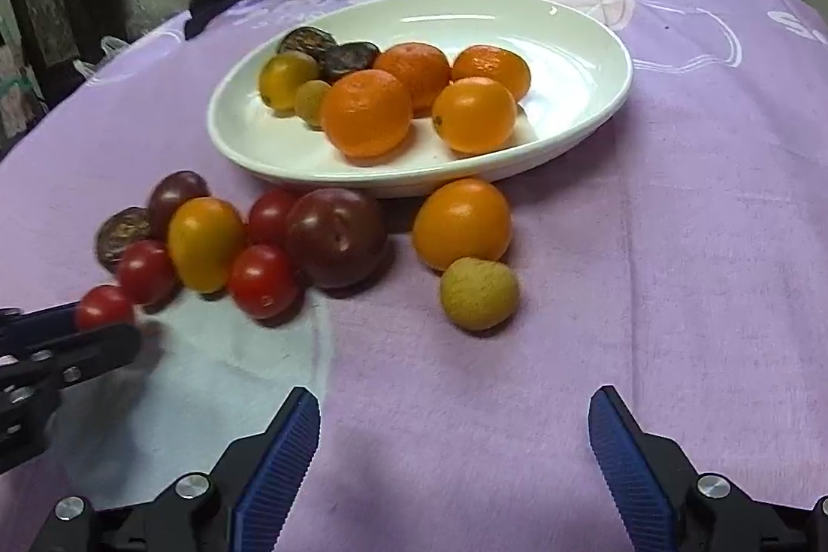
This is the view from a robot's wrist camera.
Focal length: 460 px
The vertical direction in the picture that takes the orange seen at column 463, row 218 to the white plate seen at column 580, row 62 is up.
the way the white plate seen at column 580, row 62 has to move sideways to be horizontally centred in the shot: left.
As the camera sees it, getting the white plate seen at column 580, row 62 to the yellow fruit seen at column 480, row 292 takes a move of 7 cm to the left, 14 cm down and 12 cm back.
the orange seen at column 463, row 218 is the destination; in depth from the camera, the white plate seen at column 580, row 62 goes closer
